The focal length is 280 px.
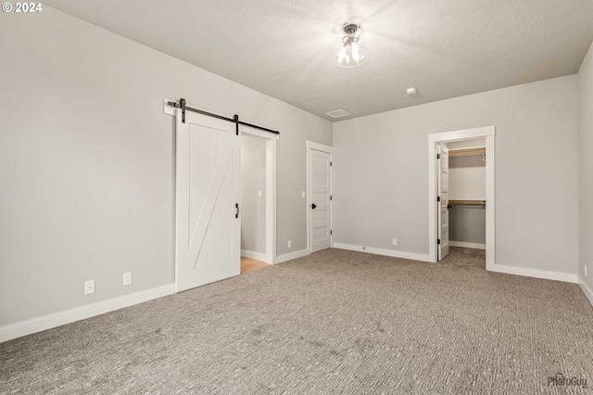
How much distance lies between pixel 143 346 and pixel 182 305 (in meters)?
0.83

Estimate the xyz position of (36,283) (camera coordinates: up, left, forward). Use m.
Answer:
(-0.75, 2.27, 2.42)

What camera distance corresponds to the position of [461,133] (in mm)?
4656

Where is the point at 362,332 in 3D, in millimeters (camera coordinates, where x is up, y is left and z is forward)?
(-1163, -572, 2395)

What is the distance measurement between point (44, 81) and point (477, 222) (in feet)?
24.6

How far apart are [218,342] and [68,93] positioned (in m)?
2.65

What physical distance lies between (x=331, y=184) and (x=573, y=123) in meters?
3.93

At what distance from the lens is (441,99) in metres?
4.82

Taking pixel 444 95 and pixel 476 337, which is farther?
pixel 444 95

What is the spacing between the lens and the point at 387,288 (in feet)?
11.5

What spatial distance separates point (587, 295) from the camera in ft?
10.4

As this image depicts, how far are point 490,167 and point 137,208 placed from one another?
16.5 feet

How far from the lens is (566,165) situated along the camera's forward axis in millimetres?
3850

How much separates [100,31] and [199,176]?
1.78m

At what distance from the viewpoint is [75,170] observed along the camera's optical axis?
264 centimetres

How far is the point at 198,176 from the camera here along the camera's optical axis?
3619 millimetres

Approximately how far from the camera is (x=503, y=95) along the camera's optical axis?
429cm

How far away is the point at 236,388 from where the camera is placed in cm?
169

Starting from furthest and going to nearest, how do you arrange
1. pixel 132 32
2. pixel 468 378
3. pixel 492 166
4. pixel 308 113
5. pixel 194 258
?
pixel 308 113 → pixel 492 166 → pixel 194 258 → pixel 132 32 → pixel 468 378

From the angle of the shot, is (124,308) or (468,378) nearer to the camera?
(468,378)

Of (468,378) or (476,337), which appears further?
(476,337)

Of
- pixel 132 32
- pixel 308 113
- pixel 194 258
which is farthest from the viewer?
pixel 308 113

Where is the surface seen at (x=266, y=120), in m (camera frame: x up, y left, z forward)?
(1.30, 0.51, 4.66)
